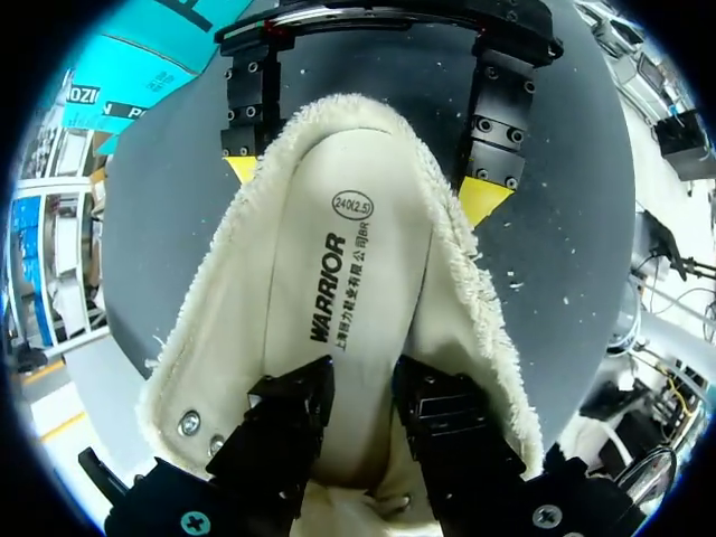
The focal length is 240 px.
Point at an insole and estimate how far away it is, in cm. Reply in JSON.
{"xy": [354, 232], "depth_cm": 9.6}
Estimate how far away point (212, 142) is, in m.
0.13
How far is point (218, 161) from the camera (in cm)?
12.9
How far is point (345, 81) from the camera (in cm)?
10.6
